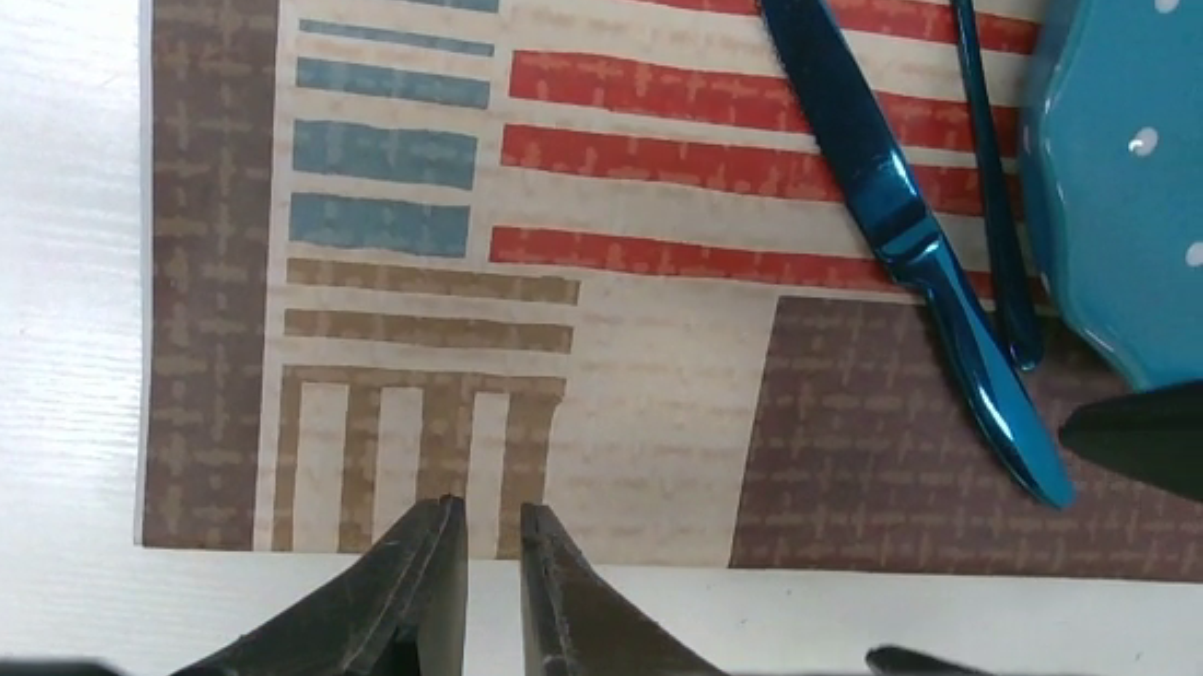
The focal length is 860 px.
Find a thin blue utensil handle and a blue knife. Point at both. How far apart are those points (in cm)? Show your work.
Thin blue utensil handle: at (974, 84), depth ≈ 23.1 cm
Blue knife: at (886, 193), depth ≈ 23.5 cm
Gap across the image ≈ 3.7 cm
Depth gap = 23.5 - 23.1 = 0.4 cm
Total distance = sqrt(gap across the image^2 + depth gap^2) = sqrt(3.7^2 + 0.4^2) = 3.7 cm
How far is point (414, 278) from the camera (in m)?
0.227
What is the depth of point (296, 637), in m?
0.086
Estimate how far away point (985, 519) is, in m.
0.279
